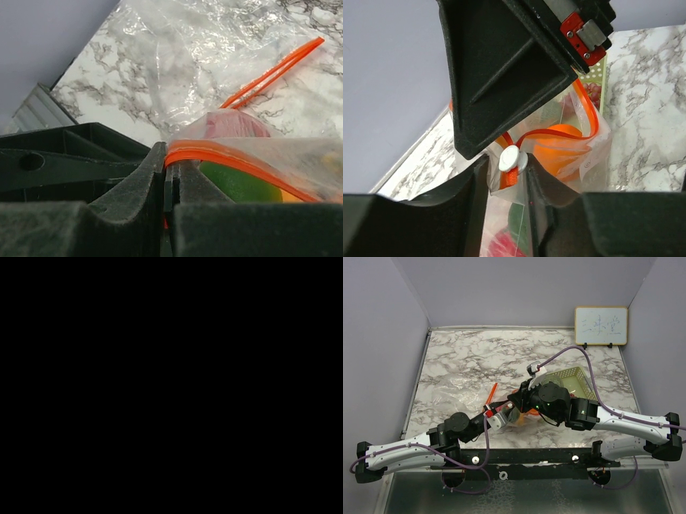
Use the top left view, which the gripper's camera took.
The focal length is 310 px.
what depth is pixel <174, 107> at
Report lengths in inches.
19.8 in.
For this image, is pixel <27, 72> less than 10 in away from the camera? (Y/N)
N.
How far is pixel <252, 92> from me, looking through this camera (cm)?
44.7 cm.
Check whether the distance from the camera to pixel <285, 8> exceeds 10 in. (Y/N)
Y.
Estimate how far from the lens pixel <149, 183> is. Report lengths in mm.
94 mm.
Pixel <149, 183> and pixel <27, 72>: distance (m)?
0.631 m.
